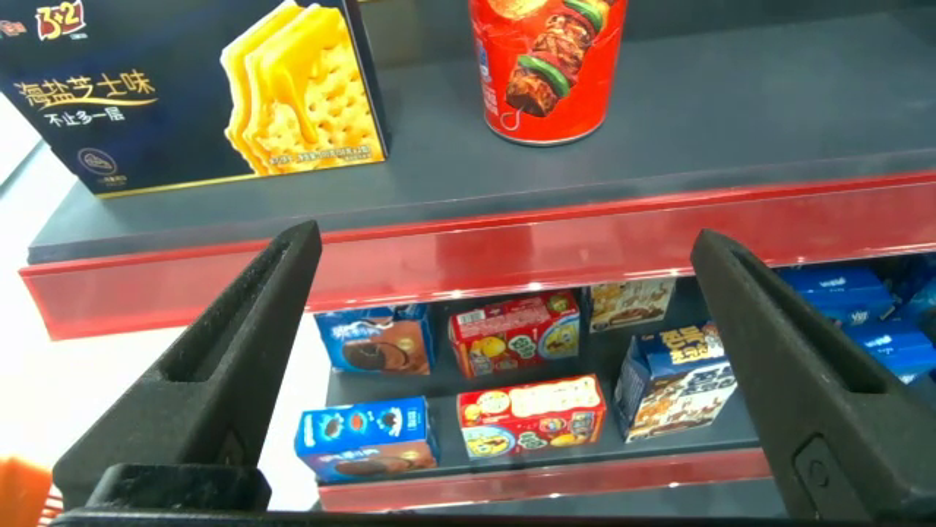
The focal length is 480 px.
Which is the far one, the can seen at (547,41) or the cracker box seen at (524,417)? cracker box
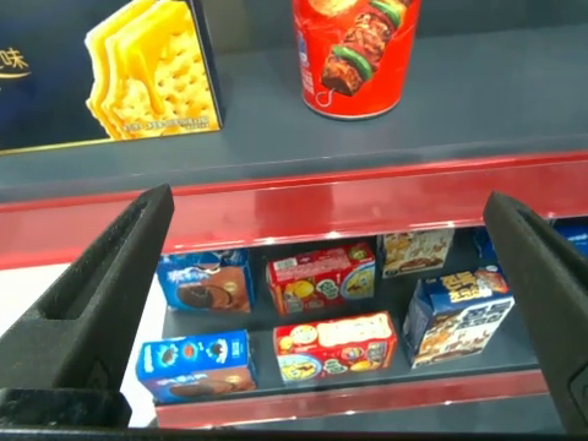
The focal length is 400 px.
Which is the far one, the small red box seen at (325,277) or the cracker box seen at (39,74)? small red box
